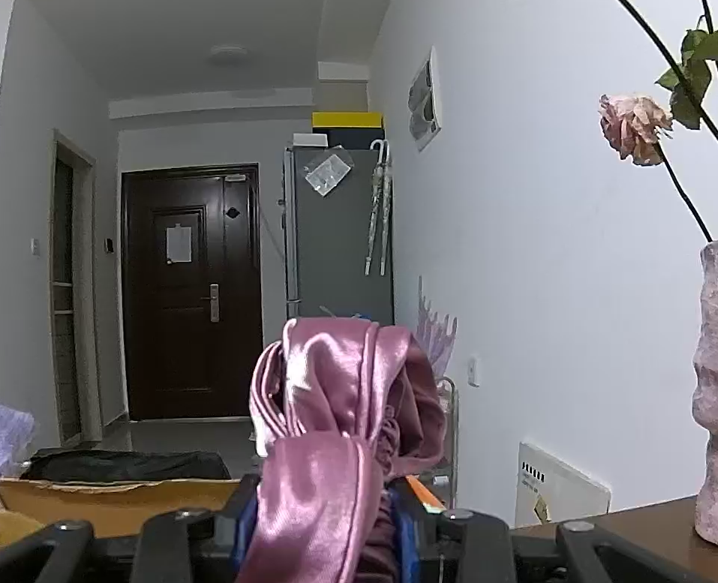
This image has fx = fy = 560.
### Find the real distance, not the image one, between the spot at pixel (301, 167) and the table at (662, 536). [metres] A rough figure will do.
~2.7 m.

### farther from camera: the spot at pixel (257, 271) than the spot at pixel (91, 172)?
Yes.

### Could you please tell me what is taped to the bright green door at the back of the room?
The door is actually dark brown, and a sheet of white paper is on it.

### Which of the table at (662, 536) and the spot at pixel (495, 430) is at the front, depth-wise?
The table at (662, 536).

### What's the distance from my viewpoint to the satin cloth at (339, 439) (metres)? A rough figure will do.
~0.1 m.

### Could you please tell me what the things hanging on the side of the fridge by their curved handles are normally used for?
Keeping off the rain

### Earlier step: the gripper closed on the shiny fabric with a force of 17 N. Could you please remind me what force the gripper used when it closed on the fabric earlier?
The gripper used a force of 17 N.

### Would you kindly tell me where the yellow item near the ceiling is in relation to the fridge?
The yellow item is on top of the fridge.

